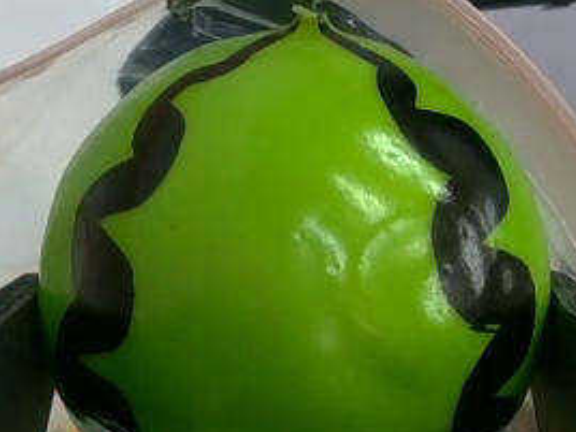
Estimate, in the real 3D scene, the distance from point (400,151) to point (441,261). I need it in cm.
Around 1.5 cm

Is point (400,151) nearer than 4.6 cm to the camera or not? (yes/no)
No

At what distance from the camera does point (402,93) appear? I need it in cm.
Around 11.7 cm

